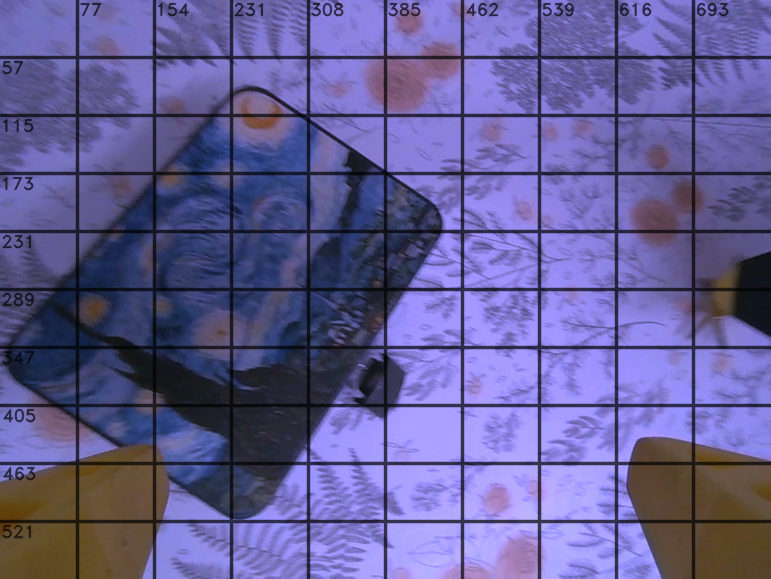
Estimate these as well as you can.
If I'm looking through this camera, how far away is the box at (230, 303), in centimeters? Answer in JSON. {"answer_cm": 21.2}
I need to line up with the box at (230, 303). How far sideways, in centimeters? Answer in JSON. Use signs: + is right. {"right_cm": -7.4}
